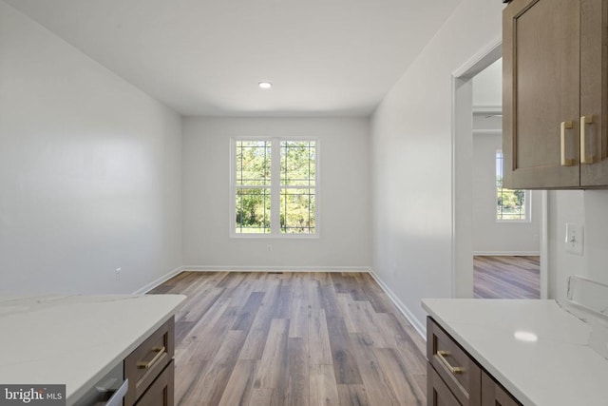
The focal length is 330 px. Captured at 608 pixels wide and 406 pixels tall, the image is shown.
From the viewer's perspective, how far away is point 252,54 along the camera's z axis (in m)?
3.12

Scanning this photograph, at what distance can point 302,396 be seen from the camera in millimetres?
2084

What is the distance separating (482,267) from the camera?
19.3 feet

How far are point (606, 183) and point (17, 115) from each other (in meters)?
3.34

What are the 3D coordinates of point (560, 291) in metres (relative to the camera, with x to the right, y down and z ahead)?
(1.09, 0.38, 1.38)

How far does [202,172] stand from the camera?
221 inches

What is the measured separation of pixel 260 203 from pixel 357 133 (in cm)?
207

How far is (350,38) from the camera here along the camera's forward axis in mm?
2795

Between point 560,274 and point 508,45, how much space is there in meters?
0.96

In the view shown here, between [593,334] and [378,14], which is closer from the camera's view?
[593,334]

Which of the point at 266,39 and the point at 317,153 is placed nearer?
the point at 266,39

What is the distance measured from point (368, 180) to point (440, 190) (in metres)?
2.96

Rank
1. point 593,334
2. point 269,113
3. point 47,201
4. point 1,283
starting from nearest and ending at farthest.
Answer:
point 593,334 → point 1,283 → point 47,201 → point 269,113

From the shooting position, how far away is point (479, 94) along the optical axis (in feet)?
15.2

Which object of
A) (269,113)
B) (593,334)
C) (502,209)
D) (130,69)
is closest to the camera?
(593,334)

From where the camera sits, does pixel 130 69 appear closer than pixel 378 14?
No

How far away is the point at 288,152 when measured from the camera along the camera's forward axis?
226 inches

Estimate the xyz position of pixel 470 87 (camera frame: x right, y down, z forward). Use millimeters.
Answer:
(1243, -864, 2424)

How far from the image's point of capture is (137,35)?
2752mm

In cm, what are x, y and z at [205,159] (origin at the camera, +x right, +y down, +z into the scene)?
(-169, -75, 560)

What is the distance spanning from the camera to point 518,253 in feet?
22.7

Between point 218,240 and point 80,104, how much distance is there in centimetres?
306

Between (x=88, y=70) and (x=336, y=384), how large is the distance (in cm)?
357
